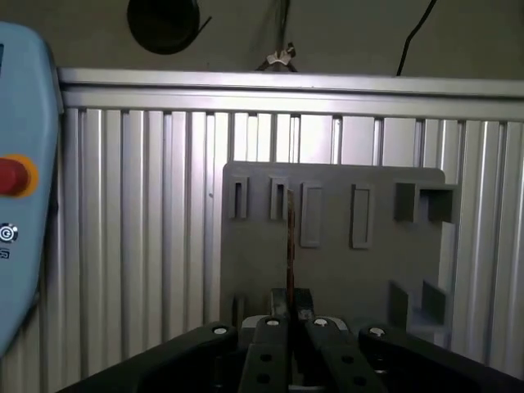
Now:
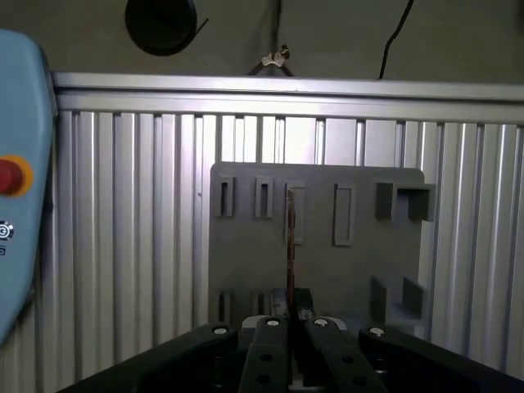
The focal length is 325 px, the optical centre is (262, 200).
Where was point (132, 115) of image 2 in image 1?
[140, 112]
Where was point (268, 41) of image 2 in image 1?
[274, 39]
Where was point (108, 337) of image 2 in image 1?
[115, 343]
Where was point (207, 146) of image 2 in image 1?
[219, 144]
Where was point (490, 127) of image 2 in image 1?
[513, 125]
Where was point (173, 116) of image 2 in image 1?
[183, 114]
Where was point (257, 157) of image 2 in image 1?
[271, 156]
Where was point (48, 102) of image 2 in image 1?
[54, 98]
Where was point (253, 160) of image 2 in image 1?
[267, 159]
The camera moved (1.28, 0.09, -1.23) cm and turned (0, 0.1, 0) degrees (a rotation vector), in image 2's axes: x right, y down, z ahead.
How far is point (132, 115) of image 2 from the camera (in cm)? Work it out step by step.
Same point in image 1: (140, 112)
Lens distortion: small
With the camera's turn undone = (140, 112) rotated by (0, -0.1, 0) degrees = (139, 112)
Parallax in x = 139 - 132 = 7 px, too small to triangulate
Depth ~ 31.1 cm
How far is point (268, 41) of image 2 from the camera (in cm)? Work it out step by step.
Same point in image 1: (274, 39)
Lens distortion: small
With the camera's turn undone = (274, 39) rotated by (0, -0.1, 0) degrees = (273, 39)
Parallax in x = 273 - 268 = 5 px, too small to triangulate
Depth ~ 108.2 cm
